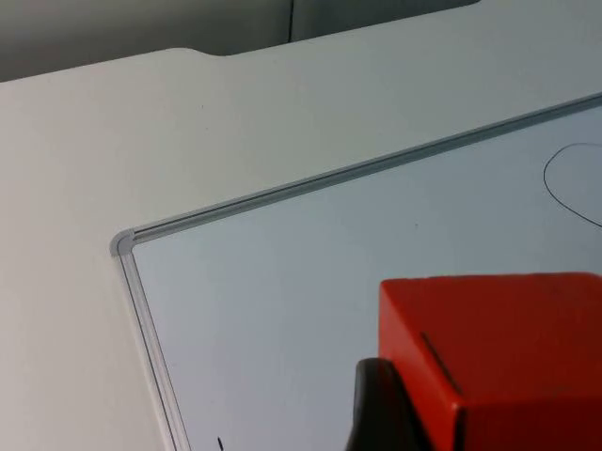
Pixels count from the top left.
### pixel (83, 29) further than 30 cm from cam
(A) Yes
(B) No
(A)

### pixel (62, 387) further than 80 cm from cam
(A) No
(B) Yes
(A)

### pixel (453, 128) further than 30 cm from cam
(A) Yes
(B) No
(A)

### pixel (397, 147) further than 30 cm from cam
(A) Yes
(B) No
(A)

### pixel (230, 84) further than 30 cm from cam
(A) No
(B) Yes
(B)

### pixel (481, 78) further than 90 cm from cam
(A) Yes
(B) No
(B)

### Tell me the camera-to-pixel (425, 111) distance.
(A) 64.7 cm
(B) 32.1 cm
(A)

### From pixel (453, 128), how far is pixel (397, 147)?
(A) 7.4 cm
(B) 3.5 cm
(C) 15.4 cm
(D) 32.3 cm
(A)

